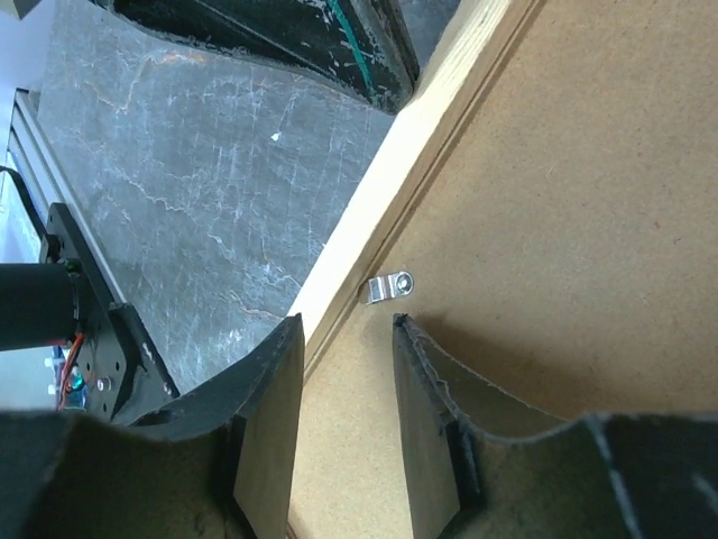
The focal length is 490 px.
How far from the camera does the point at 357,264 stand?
157 mm

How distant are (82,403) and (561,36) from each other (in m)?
0.389

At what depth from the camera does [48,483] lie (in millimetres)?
31

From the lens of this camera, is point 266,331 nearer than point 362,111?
No

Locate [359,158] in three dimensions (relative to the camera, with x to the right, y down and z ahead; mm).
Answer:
(0, -41, 181)

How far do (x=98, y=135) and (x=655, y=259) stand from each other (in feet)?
1.252

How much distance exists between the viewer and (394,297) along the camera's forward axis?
0.157 metres

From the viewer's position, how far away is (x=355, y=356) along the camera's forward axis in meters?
0.169

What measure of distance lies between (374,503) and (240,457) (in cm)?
11.3

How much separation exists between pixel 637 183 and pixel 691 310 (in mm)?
30

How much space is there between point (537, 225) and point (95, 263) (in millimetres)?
344

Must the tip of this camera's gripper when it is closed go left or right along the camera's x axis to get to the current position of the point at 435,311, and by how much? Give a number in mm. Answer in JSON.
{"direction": "right", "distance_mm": 26}

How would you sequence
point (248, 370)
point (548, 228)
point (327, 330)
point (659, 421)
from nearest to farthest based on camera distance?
point (659, 421), point (248, 370), point (548, 228), point (327, 330)

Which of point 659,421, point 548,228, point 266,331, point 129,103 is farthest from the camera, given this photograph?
point 129,103

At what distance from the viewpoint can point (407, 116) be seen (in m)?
0.140

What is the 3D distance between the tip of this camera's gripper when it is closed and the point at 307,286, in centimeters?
2.9

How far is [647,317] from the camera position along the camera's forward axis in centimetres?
10.7

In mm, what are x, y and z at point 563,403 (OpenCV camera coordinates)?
(51, 33, 120)

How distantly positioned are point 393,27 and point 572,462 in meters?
0.117

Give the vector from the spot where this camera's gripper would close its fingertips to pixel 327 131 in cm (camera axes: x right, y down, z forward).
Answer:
(-0.9, -7.2, 4.3)

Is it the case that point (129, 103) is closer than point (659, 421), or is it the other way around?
point (659, 421)

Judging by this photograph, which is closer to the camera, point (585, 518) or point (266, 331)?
point (585, 518)

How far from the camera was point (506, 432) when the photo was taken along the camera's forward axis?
2.54 inches

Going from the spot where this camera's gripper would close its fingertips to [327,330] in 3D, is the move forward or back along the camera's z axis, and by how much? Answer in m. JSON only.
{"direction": "forward", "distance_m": 0.024}

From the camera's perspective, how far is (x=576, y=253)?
118 mm

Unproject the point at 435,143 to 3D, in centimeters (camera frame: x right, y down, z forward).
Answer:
(2.2, -3.6, 13.8)

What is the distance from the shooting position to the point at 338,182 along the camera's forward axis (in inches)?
7.41
